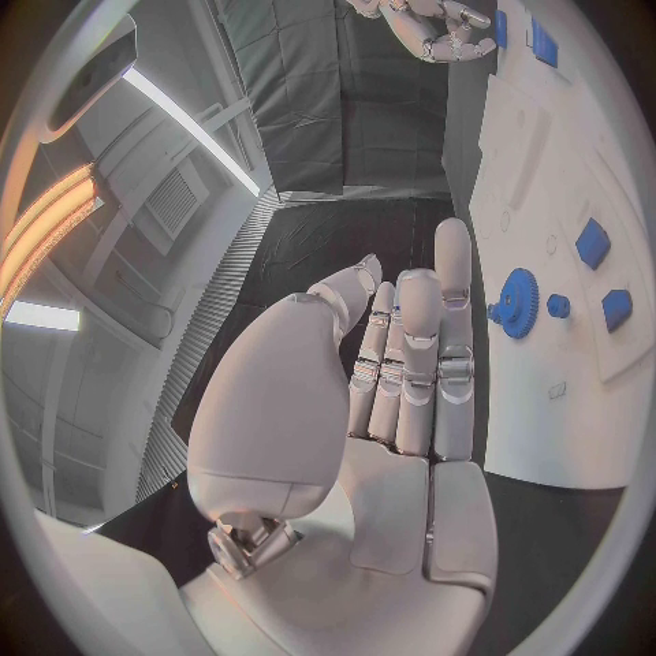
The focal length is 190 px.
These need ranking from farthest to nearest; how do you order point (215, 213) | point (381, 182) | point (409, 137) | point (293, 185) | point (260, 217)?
1. point (215, 213)
2. point (260, 217)
3. point (293, 185)
4. point (381, 182)
5. point (409, 137)

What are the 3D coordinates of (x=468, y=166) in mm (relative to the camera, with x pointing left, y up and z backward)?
(-292, 278, -274)

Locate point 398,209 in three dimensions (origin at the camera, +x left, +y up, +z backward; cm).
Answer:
(-40.4, 57.2, -98.7)

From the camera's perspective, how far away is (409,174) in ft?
3.053

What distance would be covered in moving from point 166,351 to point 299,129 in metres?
1.642

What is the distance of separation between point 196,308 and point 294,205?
1.061m

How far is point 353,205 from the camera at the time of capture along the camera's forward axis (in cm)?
113.1

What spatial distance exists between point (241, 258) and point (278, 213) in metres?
0.433

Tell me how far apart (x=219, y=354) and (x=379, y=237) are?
1074mm

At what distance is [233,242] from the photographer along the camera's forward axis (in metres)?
1.507

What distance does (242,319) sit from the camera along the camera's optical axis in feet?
3.448

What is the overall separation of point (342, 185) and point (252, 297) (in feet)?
2.807

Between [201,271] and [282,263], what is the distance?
95.1cm

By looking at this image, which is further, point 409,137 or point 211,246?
point 211,246

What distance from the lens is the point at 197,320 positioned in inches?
48.59

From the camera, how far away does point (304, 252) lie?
3.602 feet

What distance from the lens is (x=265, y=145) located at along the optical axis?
1030mm

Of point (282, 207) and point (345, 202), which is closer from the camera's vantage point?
point (345, 202)

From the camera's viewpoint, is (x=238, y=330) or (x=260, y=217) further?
(x=260, y=217)

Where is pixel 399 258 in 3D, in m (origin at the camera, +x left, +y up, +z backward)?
(-0.339, 0.277, -0.857)

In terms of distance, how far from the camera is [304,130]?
906 millimetres

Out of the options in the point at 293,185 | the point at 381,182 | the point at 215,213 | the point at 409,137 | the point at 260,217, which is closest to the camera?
the point at 409,137

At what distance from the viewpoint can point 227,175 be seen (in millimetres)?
1888
